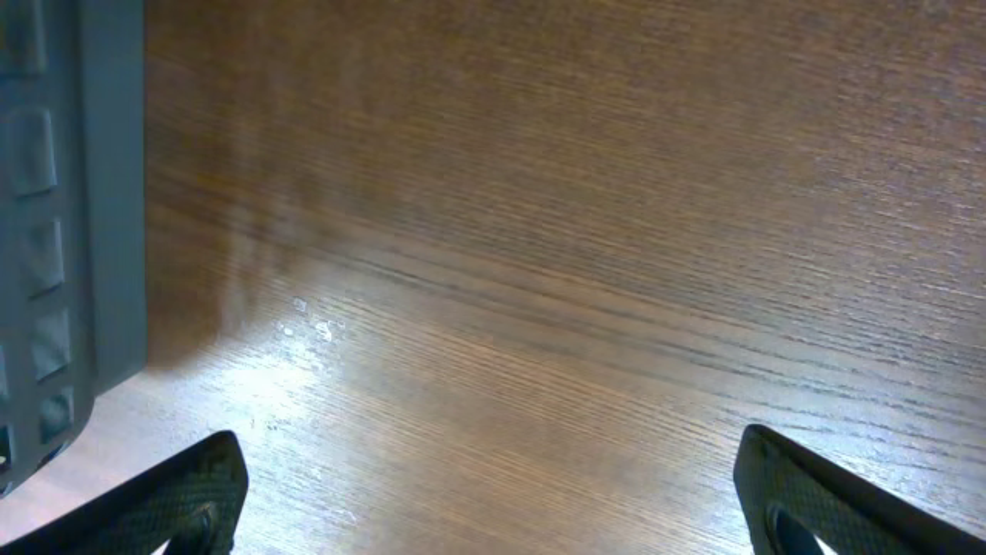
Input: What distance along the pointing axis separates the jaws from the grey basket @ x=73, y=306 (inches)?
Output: About 3.6 in
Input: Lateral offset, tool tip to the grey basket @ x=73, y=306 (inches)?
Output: 6.2 in left
